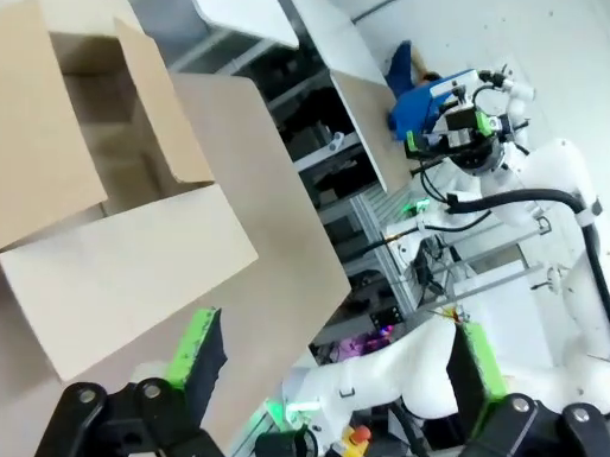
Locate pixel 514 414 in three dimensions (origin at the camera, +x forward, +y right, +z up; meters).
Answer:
(0.088, 0.050, -0.045)

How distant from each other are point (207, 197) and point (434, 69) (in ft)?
10.152

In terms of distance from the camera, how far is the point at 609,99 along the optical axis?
8.551 ft

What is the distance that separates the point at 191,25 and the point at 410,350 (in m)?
1.877

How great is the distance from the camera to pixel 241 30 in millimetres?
1110

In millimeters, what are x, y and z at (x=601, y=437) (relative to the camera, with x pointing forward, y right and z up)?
(77, 70, -50)

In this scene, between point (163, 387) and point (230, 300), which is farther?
point (230, 300)

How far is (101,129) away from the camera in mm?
573

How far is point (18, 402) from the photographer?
34.7 cm

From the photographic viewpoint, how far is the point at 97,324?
0.359 m

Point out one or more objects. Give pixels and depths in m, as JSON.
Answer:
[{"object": "box", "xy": [70, 164], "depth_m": 0.348}]

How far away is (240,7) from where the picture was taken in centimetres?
115.9

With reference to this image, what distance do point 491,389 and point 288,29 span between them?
1.517 meters

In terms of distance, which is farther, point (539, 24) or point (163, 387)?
point (539, 24)

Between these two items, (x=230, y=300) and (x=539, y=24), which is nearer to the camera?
(x=230, y=300)

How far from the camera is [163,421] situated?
8.8 cm

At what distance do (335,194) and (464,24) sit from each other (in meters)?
1.726

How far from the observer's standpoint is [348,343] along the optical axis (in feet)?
6.981
